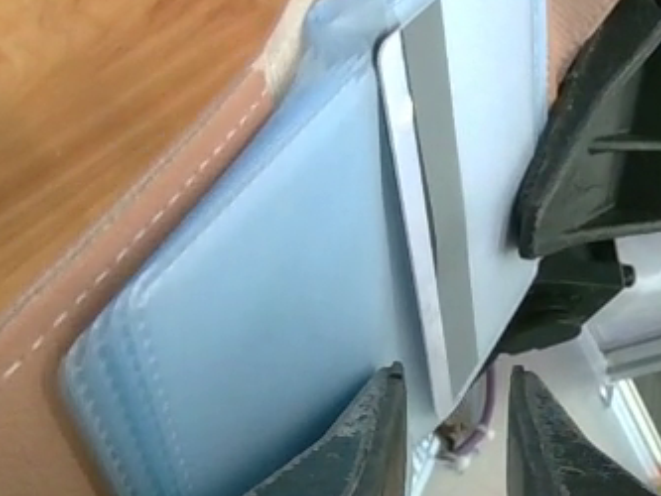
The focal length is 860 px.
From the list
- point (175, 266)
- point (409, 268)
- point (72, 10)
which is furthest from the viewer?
point (72, 10)

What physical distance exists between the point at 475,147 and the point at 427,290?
28mm

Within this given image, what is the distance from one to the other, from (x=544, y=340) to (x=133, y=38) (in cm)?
26.2

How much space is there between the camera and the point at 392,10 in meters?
0.125

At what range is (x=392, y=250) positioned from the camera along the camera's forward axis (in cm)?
14.3

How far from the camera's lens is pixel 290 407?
0.126 metres

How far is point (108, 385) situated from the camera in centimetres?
9.7

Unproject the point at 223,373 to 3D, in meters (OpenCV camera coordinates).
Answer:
(-0.013, 0.016, 0.111)

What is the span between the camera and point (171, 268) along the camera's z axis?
9.8cm

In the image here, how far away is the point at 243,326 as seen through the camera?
11.2 centimetres

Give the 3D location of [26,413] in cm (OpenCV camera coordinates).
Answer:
(-3.1, 1.7, 9.4)

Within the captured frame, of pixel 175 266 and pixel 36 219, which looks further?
pixel 36 219

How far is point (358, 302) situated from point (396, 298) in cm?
1.3

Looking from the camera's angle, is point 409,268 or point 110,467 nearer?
point 110,467

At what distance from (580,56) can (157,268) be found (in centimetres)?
14.2

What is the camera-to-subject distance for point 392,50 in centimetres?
12.8

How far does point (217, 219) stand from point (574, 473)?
50 mm

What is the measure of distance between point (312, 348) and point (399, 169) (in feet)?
0.105

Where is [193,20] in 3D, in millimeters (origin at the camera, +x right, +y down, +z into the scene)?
(-71, -121, 482)

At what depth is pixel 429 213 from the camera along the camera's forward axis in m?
0.151

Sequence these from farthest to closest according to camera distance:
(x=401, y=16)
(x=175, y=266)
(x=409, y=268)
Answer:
(x=409, y=268) → (x=401, y=16) → (x=175, y=266)

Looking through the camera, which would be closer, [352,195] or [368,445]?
[368,445]

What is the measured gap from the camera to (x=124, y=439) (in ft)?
0.330
